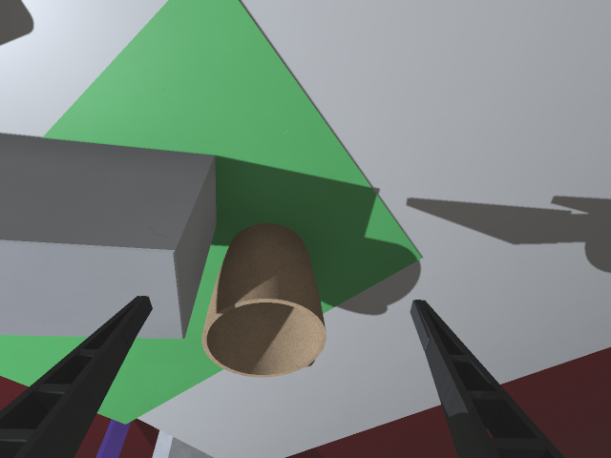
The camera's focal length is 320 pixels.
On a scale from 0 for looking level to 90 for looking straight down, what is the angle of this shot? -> Around 56 deg
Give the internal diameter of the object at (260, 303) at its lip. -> Around 7.3 cm
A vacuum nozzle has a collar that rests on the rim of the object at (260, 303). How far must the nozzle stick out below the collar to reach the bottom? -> Around 8.6 cm
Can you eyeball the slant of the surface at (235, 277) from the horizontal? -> Around 88 deg
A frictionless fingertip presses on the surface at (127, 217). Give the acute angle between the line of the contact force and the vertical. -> Around 90 deg
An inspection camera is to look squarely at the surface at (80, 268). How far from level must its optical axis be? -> Around 90 deg
